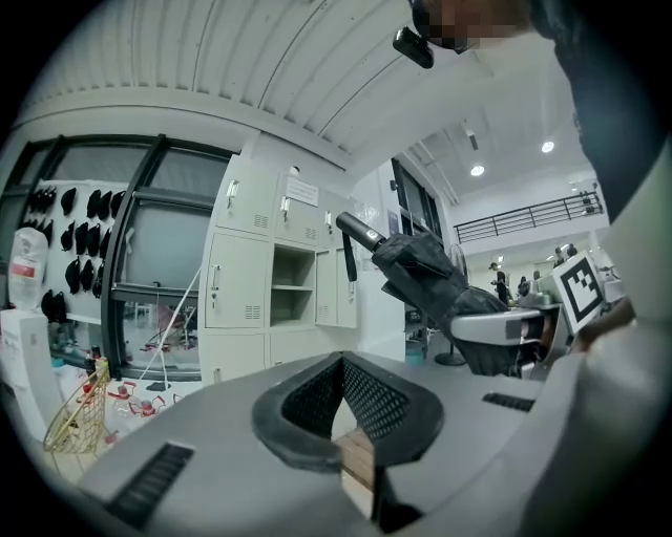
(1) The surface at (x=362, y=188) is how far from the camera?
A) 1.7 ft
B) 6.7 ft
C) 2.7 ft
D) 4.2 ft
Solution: B
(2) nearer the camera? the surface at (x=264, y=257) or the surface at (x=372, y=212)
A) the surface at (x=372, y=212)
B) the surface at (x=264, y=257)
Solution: B
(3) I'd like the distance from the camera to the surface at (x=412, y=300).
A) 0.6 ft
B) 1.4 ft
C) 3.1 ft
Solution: A
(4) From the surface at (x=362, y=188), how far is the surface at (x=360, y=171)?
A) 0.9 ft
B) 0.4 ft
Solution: A
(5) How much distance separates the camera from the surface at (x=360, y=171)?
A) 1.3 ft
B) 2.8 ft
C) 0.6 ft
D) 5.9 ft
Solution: D
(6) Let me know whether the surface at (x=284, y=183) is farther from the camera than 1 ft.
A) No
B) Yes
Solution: B
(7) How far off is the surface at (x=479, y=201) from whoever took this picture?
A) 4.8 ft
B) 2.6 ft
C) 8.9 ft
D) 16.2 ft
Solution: D
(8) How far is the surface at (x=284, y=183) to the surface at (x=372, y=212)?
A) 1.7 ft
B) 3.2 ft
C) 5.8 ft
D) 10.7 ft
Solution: B
